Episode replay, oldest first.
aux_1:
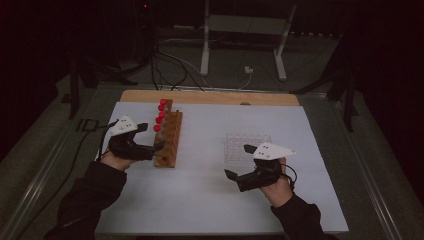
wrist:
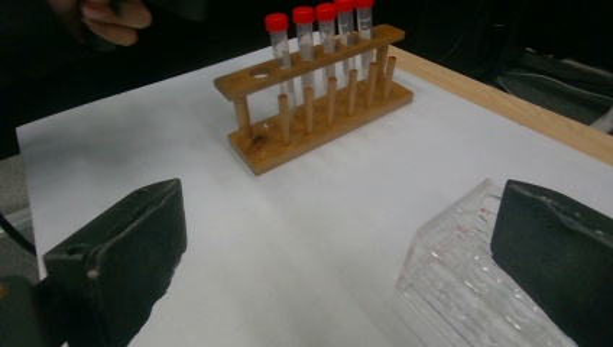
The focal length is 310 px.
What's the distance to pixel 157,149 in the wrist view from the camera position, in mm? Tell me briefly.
Approximately 367 millimetres.
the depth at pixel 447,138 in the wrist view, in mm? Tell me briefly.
Estimated at 367 millimetres.
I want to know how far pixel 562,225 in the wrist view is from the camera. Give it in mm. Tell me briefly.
Looks like 67 millimetres.
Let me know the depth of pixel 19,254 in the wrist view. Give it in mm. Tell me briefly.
Maybe 1026 millimetres.
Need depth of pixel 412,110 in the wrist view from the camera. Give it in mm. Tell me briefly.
Roughly 409 millimetres from the viewpoint.
